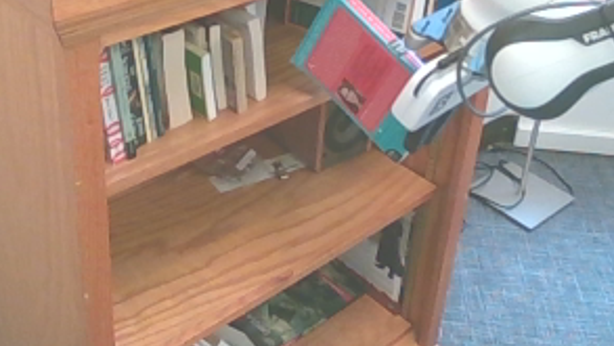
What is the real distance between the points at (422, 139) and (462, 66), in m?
0.140
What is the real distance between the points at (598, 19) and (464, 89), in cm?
25.6
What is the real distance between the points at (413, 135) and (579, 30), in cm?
34.3
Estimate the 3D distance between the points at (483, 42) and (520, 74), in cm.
13.1
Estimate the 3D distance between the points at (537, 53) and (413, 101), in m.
0.186
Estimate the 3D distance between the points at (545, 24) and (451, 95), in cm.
20.4
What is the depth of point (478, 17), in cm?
88.5
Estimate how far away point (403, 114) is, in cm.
92.7
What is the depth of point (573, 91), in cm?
74.4
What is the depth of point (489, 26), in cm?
88.0
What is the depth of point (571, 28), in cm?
73.1
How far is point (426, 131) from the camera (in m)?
1.013
